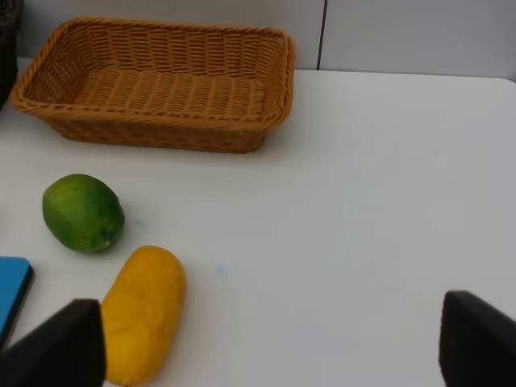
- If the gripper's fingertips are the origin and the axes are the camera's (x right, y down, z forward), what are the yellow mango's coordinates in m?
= [-0.089, 0.052, 0.244]
